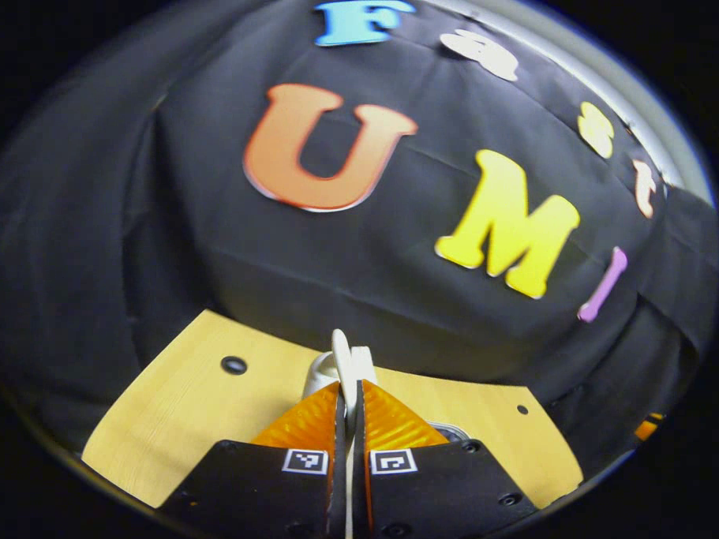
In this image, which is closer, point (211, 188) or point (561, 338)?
point (211, 188)

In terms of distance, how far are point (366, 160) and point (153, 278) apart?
54.4 centimetres

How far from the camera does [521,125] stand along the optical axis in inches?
15.34

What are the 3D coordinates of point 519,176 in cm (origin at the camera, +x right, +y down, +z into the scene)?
(35.1, -23.4, 43.2)

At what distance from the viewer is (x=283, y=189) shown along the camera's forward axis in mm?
422

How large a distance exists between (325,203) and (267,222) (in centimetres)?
11.7

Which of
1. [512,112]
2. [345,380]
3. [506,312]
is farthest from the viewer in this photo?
[506,312]

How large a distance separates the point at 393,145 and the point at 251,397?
1.852ft

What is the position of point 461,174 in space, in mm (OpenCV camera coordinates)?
(200, -214, 431)

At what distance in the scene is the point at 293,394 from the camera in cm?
39.1

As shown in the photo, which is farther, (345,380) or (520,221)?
(520,221)

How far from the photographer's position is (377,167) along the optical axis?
1.387 feet

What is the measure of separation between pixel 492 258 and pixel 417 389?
391mm

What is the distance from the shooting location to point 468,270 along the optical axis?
0.497 meters

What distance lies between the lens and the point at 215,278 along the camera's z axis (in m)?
0.467

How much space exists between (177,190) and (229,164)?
0.401 ft

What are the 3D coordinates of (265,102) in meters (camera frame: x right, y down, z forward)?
(-0.181, -0.370, 0.359)

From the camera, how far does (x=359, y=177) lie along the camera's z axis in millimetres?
427

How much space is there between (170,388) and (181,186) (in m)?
0.410

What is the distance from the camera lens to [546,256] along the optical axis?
49.6cm

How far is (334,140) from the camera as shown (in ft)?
1.318

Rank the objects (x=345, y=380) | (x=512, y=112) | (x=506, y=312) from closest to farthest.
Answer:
(x=345, y=380) → (x=512, y=112) → (x=506, y=312)

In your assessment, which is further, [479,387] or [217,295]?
[479,387]
